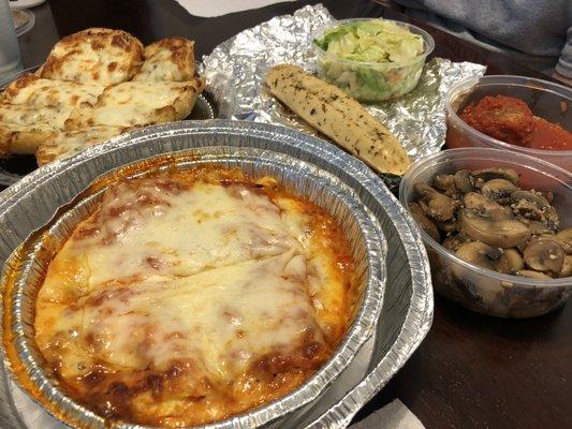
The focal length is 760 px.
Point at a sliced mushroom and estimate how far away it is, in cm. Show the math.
Position in the image: (493, 228)
Edges: (459, 220), (528, 238)
Size in the image = √((528 − 459)² + (238 − 220)²) = 71 px
Physical size ≈ 4.3 cm
Distance from the camera = focal length × physical size ÷ size in the image = 760 × 4.3 ÷ 71 = 46.0 cm
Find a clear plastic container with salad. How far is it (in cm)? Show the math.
Position in the image: (372, 57)
Edges: (317, 55), (425, 58)
Size in the image = √((425 − 317)² + (58 − 55)²) = 108 px
Physical size ≈ 9.1 cm
Distance from the camera = focal length × physical size ÷ size in the image = 760 × 9.1 ÷ 108 = 64.0 cm
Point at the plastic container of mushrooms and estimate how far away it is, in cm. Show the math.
Position in the image: (494, 230)
Edges: (429, 157), (560, 305)
Size in the image = √((560 − 429)² + (305 − 157)²) = 198 px
Physical size ≈ 12.3 cm
Distance from the camera = focal length × physical size ÷ size in the image = 760 × 12.3 ÷ 198 = 47.2 cm
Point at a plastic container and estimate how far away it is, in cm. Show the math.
Position in the image: (477, 277)
Edges: (472, 148), (513, 315)
Size in the image = √((513 − 472)² + (315 − 148)²) = 172 px
Physical size ≈ 10.2 cm
Distance from the camera = focal length × physical size ÷ size in the image = 760 × 10.2 ÷ 172 = 45.1 cm
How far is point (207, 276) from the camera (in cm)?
40.9
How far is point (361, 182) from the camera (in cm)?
47.2
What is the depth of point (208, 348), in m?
0.379
